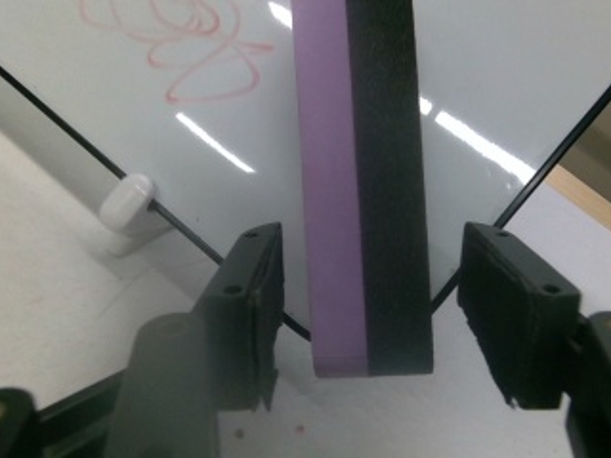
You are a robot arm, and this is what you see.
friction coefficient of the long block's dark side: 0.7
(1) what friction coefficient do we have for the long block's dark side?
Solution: The friction coefficient is 0.7.
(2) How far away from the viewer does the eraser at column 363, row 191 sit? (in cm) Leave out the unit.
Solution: 9.4
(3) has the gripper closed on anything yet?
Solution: no, still open
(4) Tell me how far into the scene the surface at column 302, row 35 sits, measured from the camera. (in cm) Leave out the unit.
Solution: 7.8
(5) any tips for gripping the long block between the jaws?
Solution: squeeze gently from both sides
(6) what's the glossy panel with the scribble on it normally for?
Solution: It's a whiteboard, used for writing and drawing with markers that wipe off.
